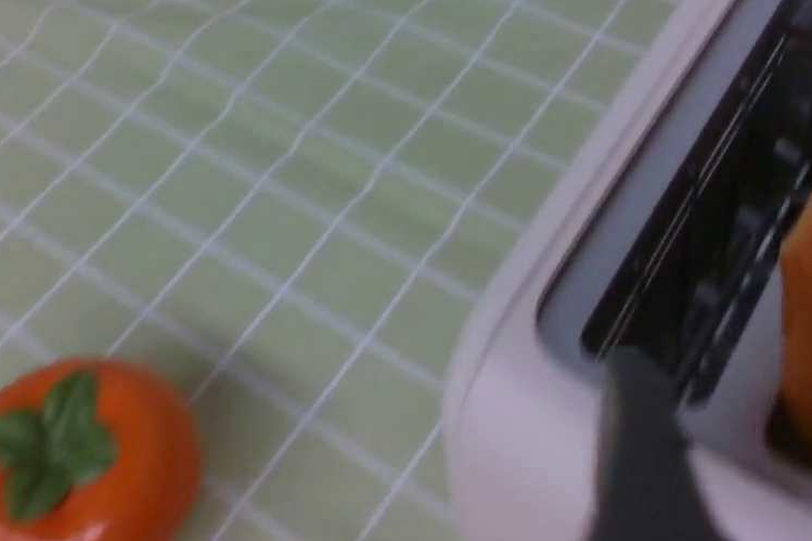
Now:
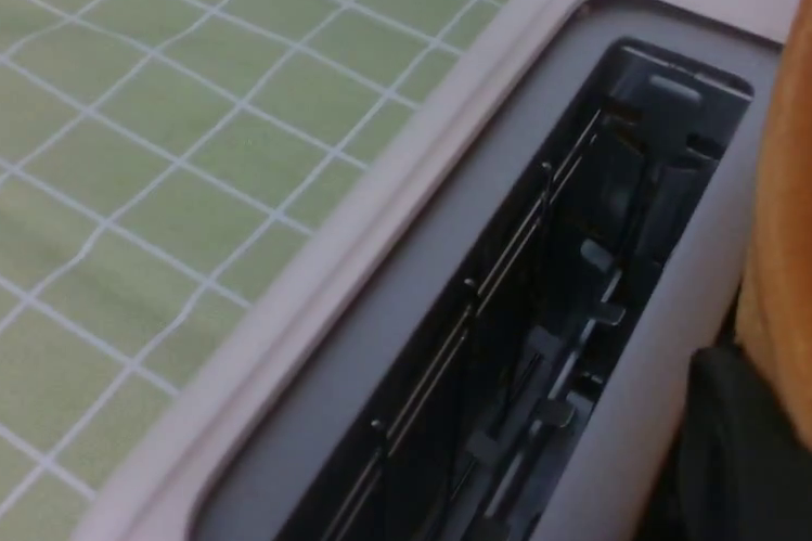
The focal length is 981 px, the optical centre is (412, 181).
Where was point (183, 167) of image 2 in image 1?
[436, 112]
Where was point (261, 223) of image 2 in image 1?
[503, 153]
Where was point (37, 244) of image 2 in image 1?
[335, 181]
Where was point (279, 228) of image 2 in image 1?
[517, 156]
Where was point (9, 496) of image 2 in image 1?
[343, 363]
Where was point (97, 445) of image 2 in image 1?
[400, 326]
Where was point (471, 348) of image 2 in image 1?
[685, 221]
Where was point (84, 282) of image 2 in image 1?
[373, 208]
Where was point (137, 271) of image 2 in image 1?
[412, 197]
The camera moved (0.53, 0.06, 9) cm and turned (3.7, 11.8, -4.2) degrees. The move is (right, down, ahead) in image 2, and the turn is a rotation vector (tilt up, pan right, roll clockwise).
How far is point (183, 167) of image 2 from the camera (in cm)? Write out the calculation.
Same point in image 1: (436, 112)
Lens distortion: small
With the camera's turn undone = (436, 112) rotated by (-3.7, -11.8, 4.2) degrees = (235, 170)
Shift in x = 235 - 183 = 52 px
Pixels from centre = 235 - 412 = -177 px
Depth = (focal length * move right - pixels from centre * move ahead) / shift = (981 * 0.53 - (-177) * 9) / 52 = (519.93 - (-1593)) / 52 = 2112.93 / 52 = 40.6 cm
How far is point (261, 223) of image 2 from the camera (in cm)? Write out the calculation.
Same point in image 1: (503, 153)
Lens distortion: small
With the camera's turn undone = (503, 153) rotated by (-3.7, -11.8, 4.2) degrees = (300, 216)
Shift in x = 300 - 261 = 39 px
Pixels from centre = 300 - 412 = -112 px
Depth = (focal length * move right - pixels from centre * move ahead) / shift = (981 * 0.53 - (-112) * 9) / 39 = (519.93 - (-1008)) / 39 = 1527.93 / 39 = 39.2 cm
